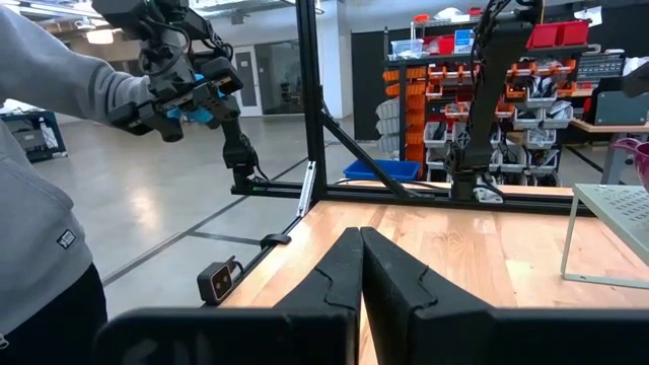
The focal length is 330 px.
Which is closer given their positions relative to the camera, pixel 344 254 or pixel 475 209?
pixel 344 254

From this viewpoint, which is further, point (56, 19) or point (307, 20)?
point (56, 19)

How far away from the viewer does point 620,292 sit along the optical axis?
0.462 m

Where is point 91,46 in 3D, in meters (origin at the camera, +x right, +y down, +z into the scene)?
(-3.683, -2.161, 5.054)

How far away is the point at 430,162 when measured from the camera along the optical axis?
240.1 cm

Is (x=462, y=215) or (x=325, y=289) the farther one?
(x=462, y=215)

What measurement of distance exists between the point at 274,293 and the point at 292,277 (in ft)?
0.159

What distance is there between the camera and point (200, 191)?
11.952 feet

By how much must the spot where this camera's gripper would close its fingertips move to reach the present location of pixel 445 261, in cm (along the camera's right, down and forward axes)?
(19.8, 11.7, 46.0)

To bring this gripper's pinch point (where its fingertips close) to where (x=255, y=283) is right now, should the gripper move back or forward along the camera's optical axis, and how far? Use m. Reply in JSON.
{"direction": "forward", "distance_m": 0.440}

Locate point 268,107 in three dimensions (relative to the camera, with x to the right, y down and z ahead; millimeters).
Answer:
(-1001, -1304, 5603)

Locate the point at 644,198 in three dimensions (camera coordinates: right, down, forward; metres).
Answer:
(0.394, 0.018, 0.400)

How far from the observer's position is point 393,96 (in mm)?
2881

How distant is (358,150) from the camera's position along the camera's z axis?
0.806 m

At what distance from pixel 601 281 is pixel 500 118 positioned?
75.29 inches

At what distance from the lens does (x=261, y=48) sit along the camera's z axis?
17.831 feet

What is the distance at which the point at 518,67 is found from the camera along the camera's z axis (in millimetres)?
2042

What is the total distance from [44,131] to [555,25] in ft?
20.483

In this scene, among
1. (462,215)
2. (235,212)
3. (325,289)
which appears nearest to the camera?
(325,289)

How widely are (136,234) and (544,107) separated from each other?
10.347 ft

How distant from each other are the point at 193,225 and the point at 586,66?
438.5 cm

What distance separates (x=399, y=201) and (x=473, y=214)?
17.1 cm

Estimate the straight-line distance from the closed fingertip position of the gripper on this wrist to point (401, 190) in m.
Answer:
0.719

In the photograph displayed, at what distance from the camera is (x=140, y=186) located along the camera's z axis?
3982 millimetres

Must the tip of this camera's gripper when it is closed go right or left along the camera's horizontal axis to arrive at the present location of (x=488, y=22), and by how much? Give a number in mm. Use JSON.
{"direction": "right", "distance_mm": 266}

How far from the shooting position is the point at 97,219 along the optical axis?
305.3 cm

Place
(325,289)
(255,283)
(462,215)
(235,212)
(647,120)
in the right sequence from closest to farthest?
(325,289), (255,283), (462,215), (647,120), (235,212)
